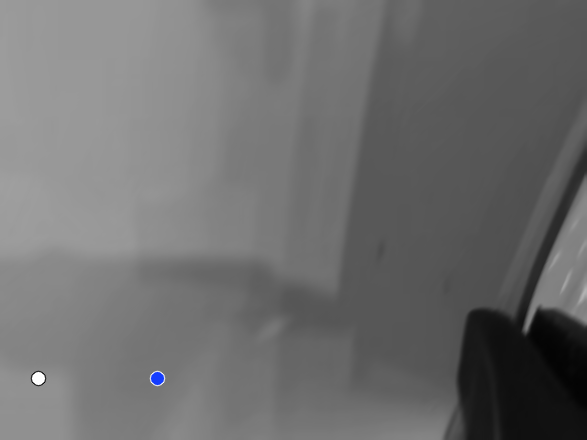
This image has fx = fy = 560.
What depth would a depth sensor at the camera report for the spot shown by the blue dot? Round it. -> About 19 centimeters.
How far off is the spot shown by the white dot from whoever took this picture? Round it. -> It's about 18 centimeters away.
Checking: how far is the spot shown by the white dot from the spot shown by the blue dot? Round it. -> approx 4 centimeters
